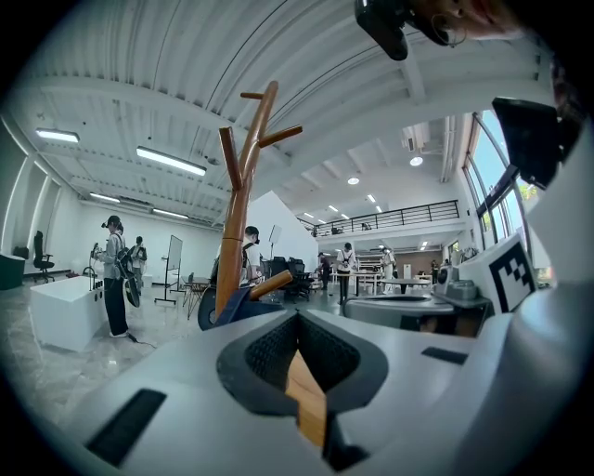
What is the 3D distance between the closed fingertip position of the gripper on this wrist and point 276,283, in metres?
0.09

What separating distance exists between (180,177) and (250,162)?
11.786 feet

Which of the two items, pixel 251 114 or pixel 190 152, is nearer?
pixel 251 114

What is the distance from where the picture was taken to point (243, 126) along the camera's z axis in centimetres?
151.8

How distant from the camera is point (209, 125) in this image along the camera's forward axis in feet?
4.08

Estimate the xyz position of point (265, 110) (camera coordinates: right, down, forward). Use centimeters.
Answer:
(-6.9, -28.8, 24.5)

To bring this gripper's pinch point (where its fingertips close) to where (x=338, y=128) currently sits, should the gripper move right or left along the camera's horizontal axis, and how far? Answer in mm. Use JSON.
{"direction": "right", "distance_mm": 524}

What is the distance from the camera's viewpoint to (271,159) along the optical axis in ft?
6.35

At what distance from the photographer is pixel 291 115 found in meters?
1.38

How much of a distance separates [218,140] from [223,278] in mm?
2421

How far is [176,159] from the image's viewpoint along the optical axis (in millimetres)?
1562

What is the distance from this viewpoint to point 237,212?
19.3 centimetres

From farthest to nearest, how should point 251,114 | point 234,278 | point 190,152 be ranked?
1. point 190,152
2. point 251,114
3. point 234,278

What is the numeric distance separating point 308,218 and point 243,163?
7536mm

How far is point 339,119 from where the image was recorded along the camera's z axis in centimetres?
138.9

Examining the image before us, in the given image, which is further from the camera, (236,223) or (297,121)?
(297,121)

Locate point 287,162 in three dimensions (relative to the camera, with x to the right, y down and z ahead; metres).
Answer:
(-0.153, -1.217, 2.060)

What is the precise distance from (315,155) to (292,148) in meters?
0.41

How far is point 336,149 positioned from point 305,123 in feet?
1.70

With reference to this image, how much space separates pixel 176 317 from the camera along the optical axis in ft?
6.97

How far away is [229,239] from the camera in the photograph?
18.4 cm

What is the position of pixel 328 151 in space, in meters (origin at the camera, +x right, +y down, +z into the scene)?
(0.416, -1.173, 1.673)

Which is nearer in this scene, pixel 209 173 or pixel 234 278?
pixel 234 278

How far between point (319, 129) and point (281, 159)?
71.2 cm

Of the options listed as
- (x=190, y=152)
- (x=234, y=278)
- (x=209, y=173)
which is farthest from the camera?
(x=209, y=173)

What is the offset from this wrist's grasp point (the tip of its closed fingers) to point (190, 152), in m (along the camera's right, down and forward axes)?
(-1.820, -1.538, 1.718)
